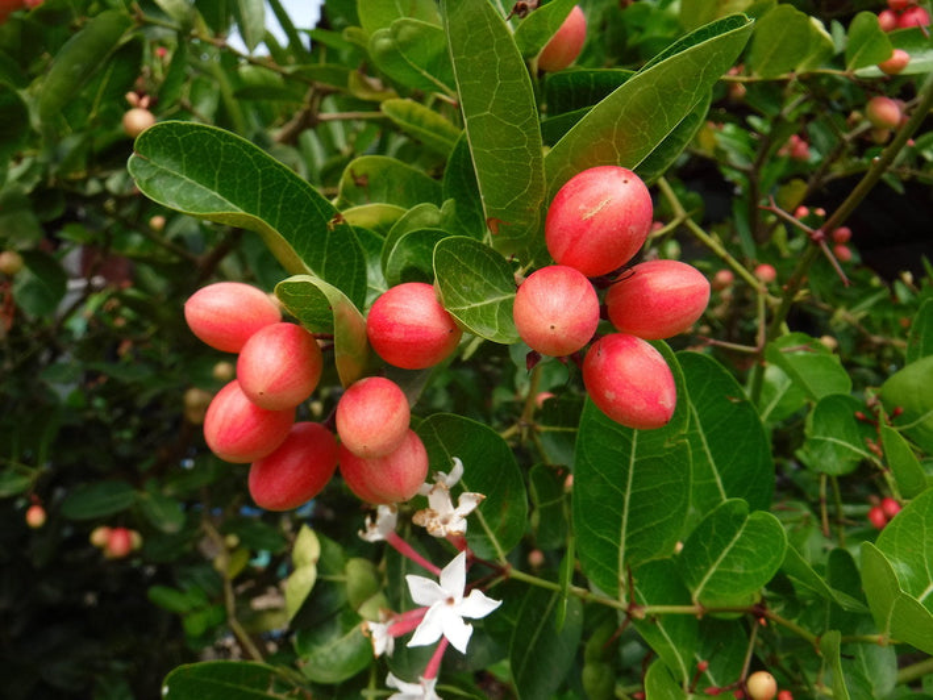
If you stretched a string from the white flower at [448, 605] straight to the green leaf at [630, 491], how long would it be, in centimeters?
Answer: approx 4.8 cm
Please estimate the real-world length of the green leaf at [630, 491], taking its longest visible dimension. I need it in centimeters.
Answer: About 5.6 cm, I think.
Can you estimate how wide the white flower at [448, 605] actually is, in centimeters?
Answer: 1.9 cm
Measure the width of the oval-shaped fruit at [599, 220] from the image. I need it in centimeters.
Answer: Somewhere near 1.7 cm.
In this image, is the green leaf at [630, 491] narrower than 1 cm?
Answer: no
From this photo, how wide is the cluster of pink fruit at [298, 376], in centimeters?
Answer: Roughly 4.5 cm.
